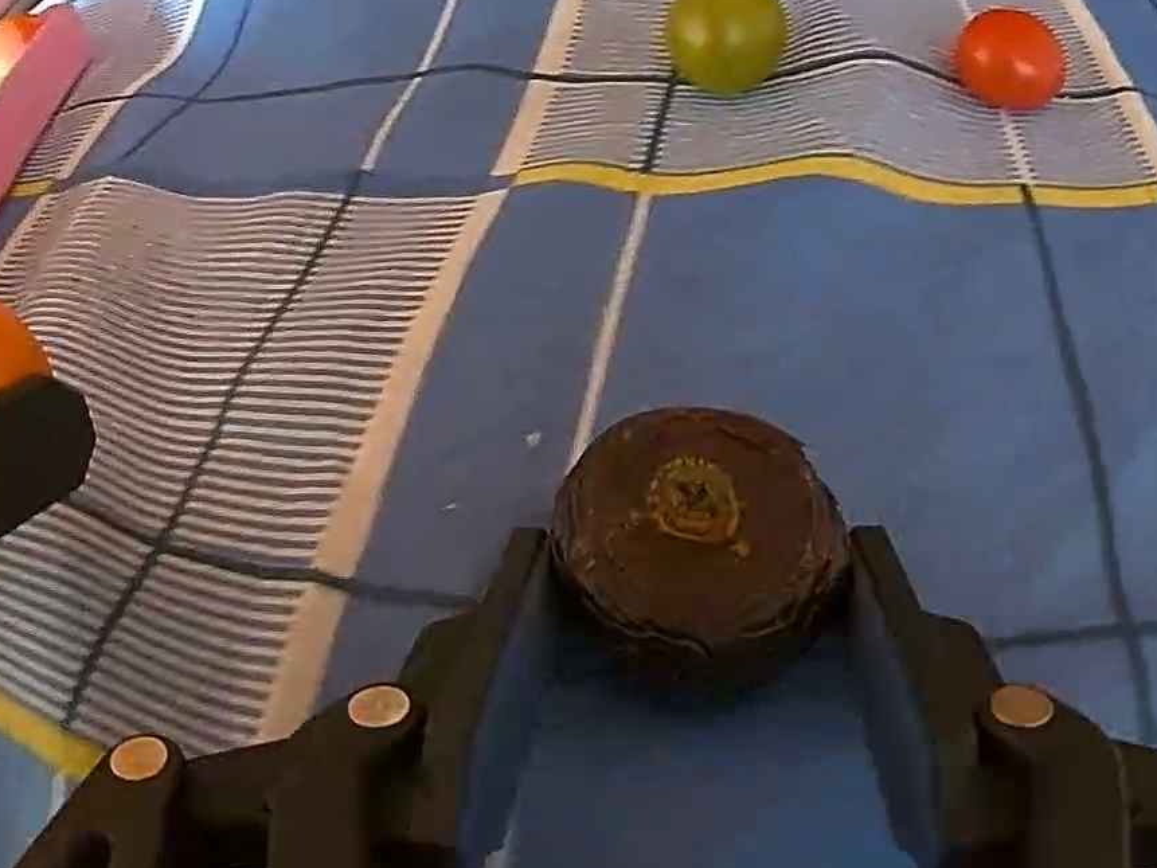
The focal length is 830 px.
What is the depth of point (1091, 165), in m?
0.19
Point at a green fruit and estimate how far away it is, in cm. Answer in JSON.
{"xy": [724, 18], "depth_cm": 20.2}
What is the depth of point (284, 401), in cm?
15.4
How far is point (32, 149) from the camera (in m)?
0.23
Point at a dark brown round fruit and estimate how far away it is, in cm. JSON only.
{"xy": [695, 532], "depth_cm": 10.7}
